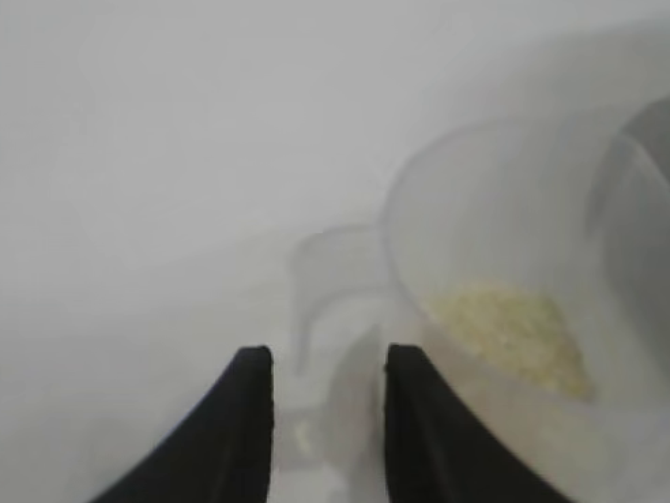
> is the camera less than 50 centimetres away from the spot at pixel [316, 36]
Yes
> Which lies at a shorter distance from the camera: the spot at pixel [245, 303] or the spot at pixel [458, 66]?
The spot at pixel [245, 303] is closer.
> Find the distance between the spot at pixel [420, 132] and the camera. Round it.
Looks like 28 centimetres.
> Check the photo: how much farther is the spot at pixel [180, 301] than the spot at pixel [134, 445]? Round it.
The spot at pixel [180, 301] is farther by 3 centimetres.
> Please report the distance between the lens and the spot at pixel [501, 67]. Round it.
The spot at pixel [501, 67] sits about 31 centimetres away.
